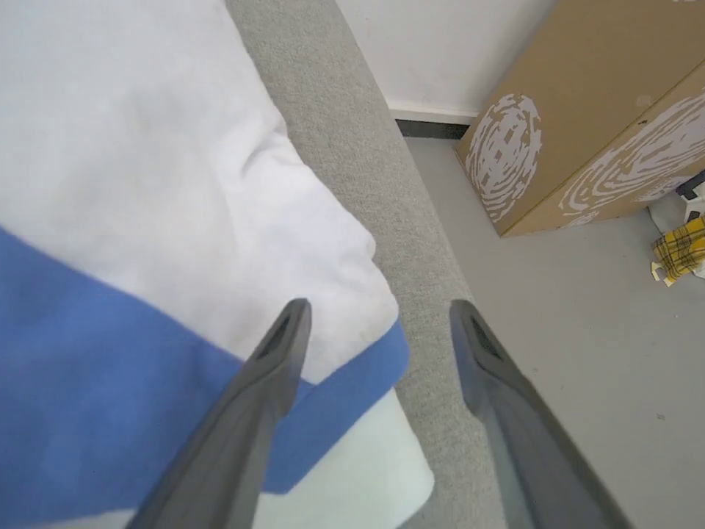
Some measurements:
what depth is the surface at [694, 378] at
Answer in centimeters. Just the number.
75.0

Calculate the distance from the surface at [650, 190] to the surface at [623, 472]. Answer in centimeters. Just the number.
63.7

How far is the surface at [484, 117] from where the picture was taken (centimeters)? Just the number.
74.1

If I'm looking through this camera, how far away is the surface at [650, 190] (centimeters)? Just the number.
81.0

What's the length of the vector from the surface at [484, 117] to the surface at [691, 425] (centimeters)? Just the number.
78.6

How far off is the surface at [691, 425] from whoever took this picture (centimeters)? Just the number.
69.0

